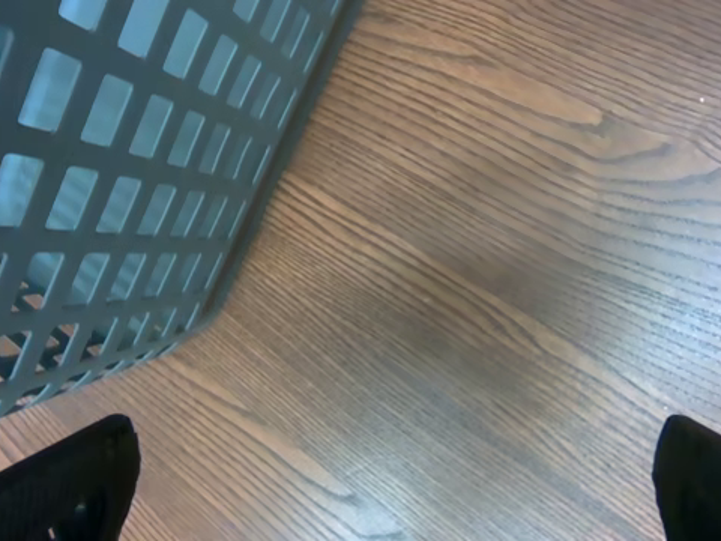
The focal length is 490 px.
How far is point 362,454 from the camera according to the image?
0.323 m

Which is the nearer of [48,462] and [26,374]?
[48,462]

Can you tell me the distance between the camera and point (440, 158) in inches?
12.07

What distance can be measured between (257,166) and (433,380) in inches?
6.74

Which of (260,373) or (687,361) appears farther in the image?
(260,373)

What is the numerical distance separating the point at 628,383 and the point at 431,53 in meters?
0.233

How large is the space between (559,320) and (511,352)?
0.111 feet

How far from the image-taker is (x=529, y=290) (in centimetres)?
28.6

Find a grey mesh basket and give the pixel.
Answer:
(71,179)

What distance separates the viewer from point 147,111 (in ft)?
0.684

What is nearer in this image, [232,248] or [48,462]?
[48,462]

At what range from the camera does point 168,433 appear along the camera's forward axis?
38.0 cm

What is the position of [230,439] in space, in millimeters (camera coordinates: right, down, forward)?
(-94, 124, 361)

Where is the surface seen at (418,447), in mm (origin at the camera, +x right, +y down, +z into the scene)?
(37, 113, 310)

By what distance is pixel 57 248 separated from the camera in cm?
19.8

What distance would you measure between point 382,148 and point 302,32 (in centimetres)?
8.6

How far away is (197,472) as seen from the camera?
0.371 meters

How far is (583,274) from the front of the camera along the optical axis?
0.903ft
